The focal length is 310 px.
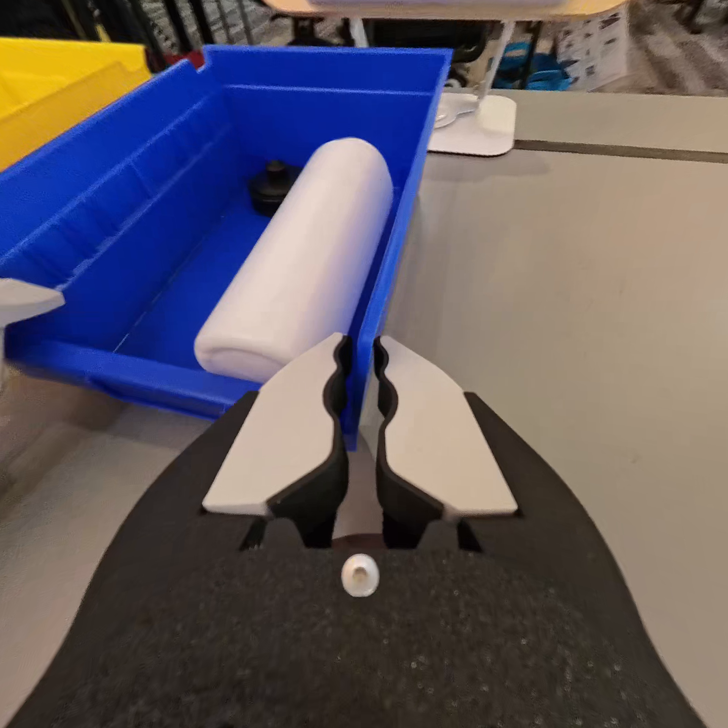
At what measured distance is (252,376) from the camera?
0.494 ft

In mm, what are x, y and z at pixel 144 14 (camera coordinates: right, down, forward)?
(-527, -838, 733)

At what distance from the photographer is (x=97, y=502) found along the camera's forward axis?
16.9 centimetres

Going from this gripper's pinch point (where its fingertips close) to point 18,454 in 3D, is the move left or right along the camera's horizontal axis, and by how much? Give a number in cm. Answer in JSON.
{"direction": "left", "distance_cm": 20.9}

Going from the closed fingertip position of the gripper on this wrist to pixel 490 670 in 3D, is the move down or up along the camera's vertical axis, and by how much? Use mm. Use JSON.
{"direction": "down", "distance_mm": 51}

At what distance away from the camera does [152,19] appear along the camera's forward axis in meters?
2.48

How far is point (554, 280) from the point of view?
24.2cm

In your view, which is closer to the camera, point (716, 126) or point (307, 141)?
point (307, 141)

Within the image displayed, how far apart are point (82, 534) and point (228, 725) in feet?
0.61

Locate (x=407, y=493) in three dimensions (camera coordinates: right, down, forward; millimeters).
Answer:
(9, 28, 67)

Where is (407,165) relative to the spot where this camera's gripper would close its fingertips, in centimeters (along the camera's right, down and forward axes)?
(4.1, -17.9, 14.7)

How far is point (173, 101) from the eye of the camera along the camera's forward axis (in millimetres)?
239

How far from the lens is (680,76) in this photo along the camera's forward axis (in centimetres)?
206.0

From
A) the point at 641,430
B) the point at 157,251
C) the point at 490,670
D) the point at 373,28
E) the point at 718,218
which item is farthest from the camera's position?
the point at 373,28

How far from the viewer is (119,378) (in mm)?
147

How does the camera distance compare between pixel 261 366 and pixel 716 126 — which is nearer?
pixel 261 366

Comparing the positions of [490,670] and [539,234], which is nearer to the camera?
[490,670]

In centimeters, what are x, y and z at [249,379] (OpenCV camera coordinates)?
(-5.7, 0.8, 15.3)

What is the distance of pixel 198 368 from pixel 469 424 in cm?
19.1

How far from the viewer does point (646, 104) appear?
1.297 ft

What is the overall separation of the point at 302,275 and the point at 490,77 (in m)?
0.38

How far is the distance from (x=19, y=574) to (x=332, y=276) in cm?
21.8

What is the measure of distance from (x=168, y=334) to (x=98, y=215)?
0.280 feet

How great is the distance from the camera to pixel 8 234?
0.16 meters

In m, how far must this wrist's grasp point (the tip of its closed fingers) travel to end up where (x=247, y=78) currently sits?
0.29

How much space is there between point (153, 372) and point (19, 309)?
7.6cm

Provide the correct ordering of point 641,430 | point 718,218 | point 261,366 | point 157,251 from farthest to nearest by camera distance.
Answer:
point 718,218
point 157,251
point 641,430
point 261,366
